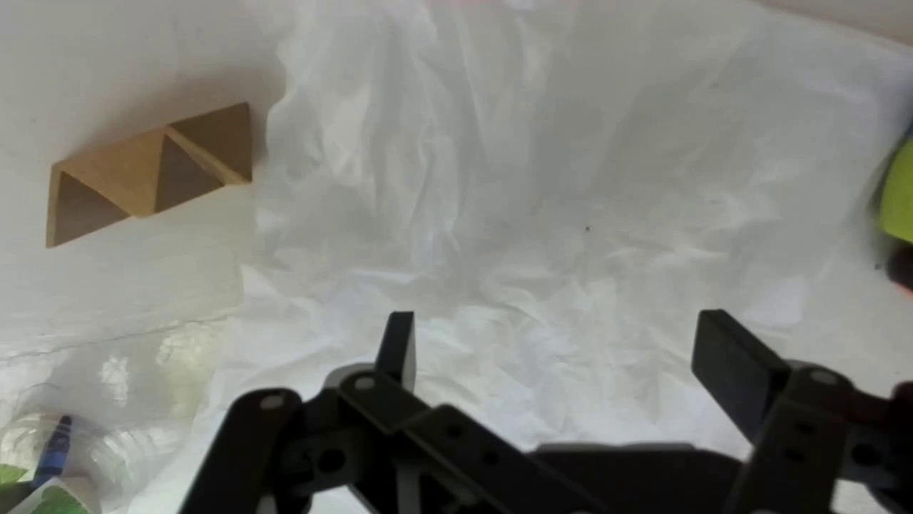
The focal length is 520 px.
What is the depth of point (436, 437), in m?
0.090
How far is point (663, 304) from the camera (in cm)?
18.2
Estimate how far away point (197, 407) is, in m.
0.197
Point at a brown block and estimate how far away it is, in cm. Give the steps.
Location: (140, 175)
Endpoints: (49, 206), (250, 139)
Size in the image = sqrt((250 - 49)**2 + (206 - 139)**2) = 212 px
Real size ~ 6.1 cm
Distance from the camera = focal length * real size / size in the image = 520 * 6.1 / 212 = 15.0 cm
